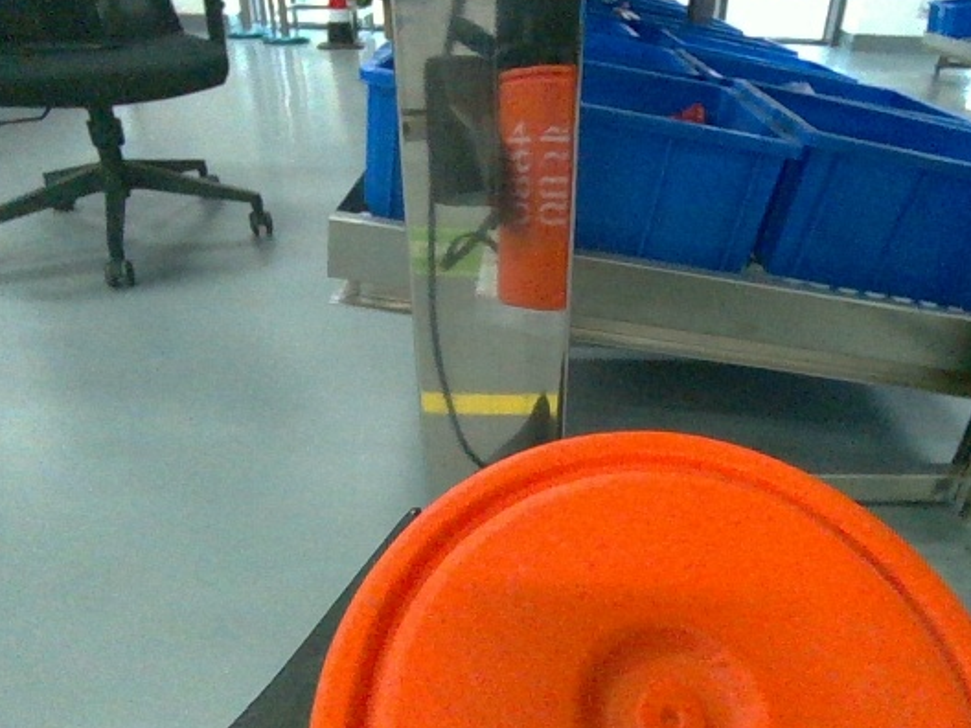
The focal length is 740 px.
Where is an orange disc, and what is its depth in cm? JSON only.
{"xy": [681, 653], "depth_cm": 7.6}
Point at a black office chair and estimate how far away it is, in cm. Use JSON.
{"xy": [81, 48], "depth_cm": 150.1}
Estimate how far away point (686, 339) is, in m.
0.871
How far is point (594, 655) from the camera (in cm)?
7.5
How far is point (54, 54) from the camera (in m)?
1.413
